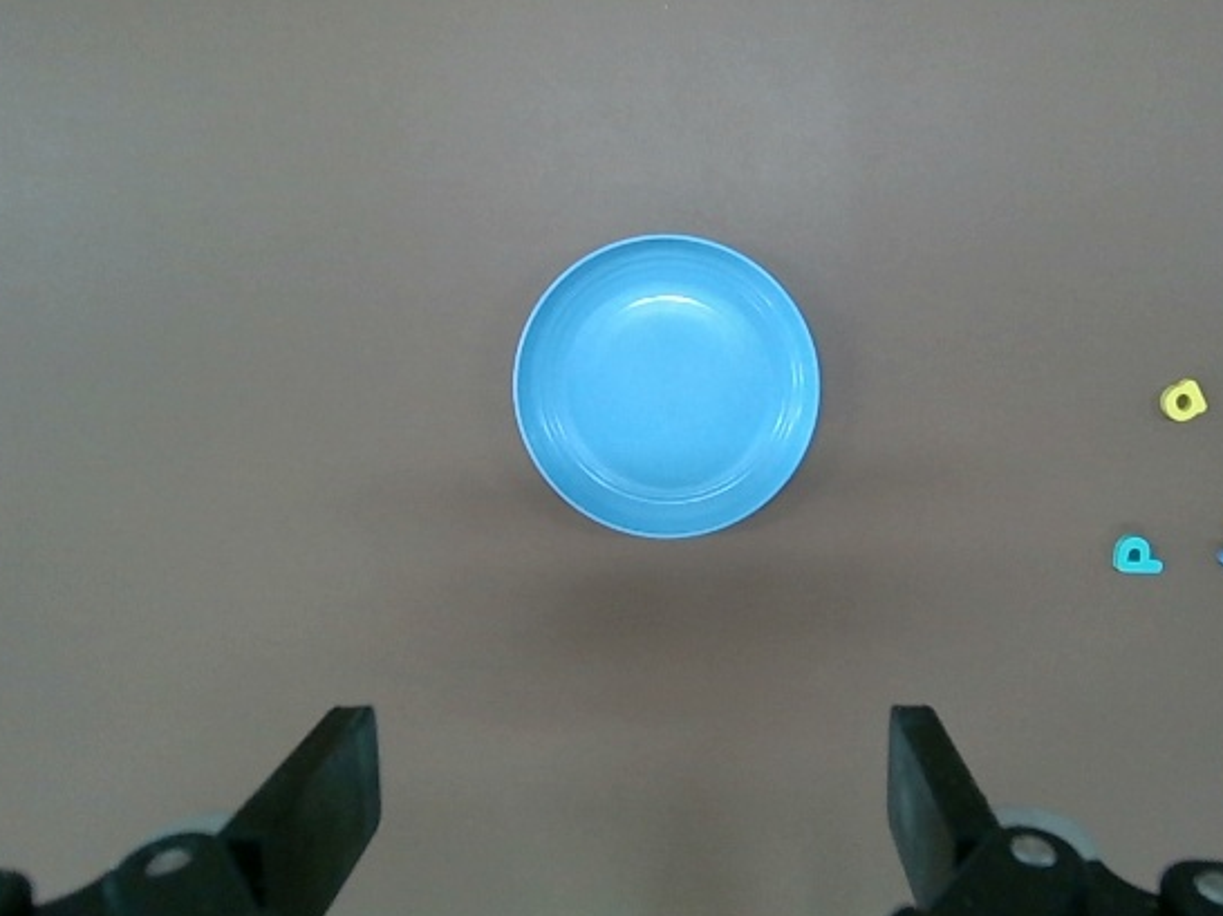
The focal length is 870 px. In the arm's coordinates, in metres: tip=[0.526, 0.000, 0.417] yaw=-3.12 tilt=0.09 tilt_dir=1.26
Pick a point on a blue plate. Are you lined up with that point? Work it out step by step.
Blue plate: pixel (666, 366)
Going straight down, the gripper lands at: (693, 383)
Gap right in the image ≈ -0.018 m
Gap up in the image ≈ 0.011 m
Image right, in the arm's axes = (cos(yaw), sin(yaw)) = (cos(-3.12), sin(-3.12)) = (-1.000, -0.022)
Image up, in the arm's axes = (-sin(yaw), cos(yaw)) = (0.022, -1.000)
Move = gap right × image right + gap up × image up = -0.018 × (-1.000, -0.022) + 0.011 × (0.022, -1.000) = (0.018, -0.011) m
Target = tip + move = (0.526, 0.000) + (0.018, -0.011) = (0.544, -0.011) m
Distance to move = √(0.018² + (-0.011)²) = 0.021 m
Lined up (within 0.02 m)? 0.021 ≥ 0.02, so no
